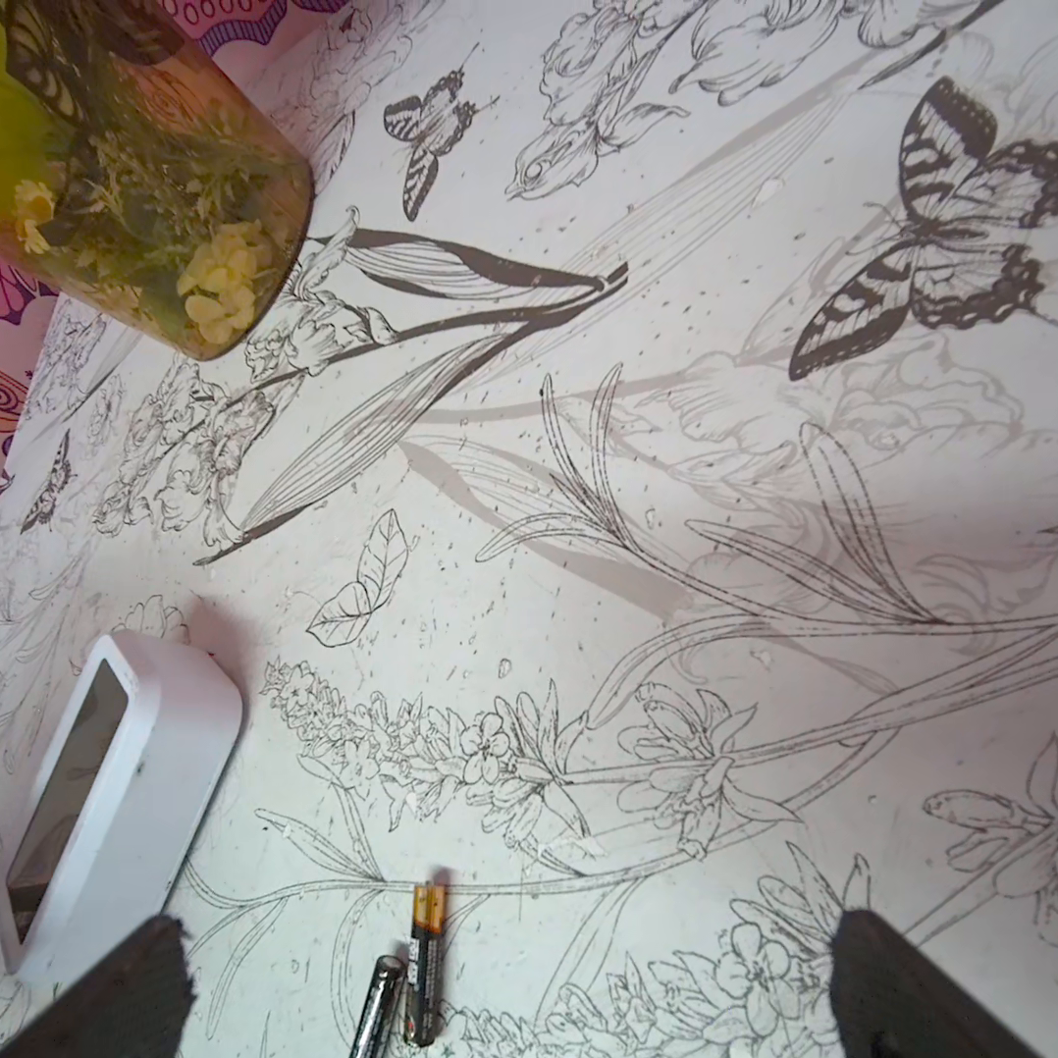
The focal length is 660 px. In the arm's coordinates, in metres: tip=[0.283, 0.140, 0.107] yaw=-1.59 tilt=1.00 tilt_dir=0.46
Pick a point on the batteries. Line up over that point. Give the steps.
Batteries: pixel (369, 1029)
Where the gripper would land: (734, 913)
Gap right in the image ≈ -0.121 m
Gap up in the image ≈ -0.036 m
Image right, in the arm's axes = (cos(yaw), sin(yaw)) = (cos(-1.59), sin(-1.59)) = (-0.019, -1.000)
Image up, in the arm's axes = (-sin(yaw), cos(yaw)) = (1.000, -0.019)
Move = gap right * image right + gap up * image up = -0.121 * (-0.019, -1.000) + (-0.036) * (1.000, -0.019) = (-0.034, 0.122) m
New position = tip + move = (0.283, 0.140) + (-0.034, 0.122) = (0.249, 0.262) m
Length of the move = sqrt((-0.034)^2 + 0.122^2) = 0.127 m
Already lined up (within 0.02 m)? 0.127 >= 0.02, so no
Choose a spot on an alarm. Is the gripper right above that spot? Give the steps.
Alarm: pixel (130, 785)
Where the gripper would land: (734, 913)
Gap right in the image ≈ -0.229 m
Gap up in the image ≈ 0.037 m
Image right, in the arm's axes = (cos(yaw), sin(yaw)) = (cos(-1.59), sin(-1.59)) = (-0.019, -1.000)
Image up, in the arm's axes = (-sin(yaw), cos(yaw)) = (1.000, -0.019)
Move = gap right * image right + gap up * image up = -0.229 * (-0.019, -1.000) + 0.037 * (1.000, -0.019) = (0.041, 0.228) m
New position = tip + move = (0.283, 0.140) + (0.041, 0.228) = (0.324, 0.368) m
Length of the move = sqrt(0.041^2 + 0.228^2) = 0.232 m
Lined up (within 0.02 m)? 0.232 >= 0.02, so no
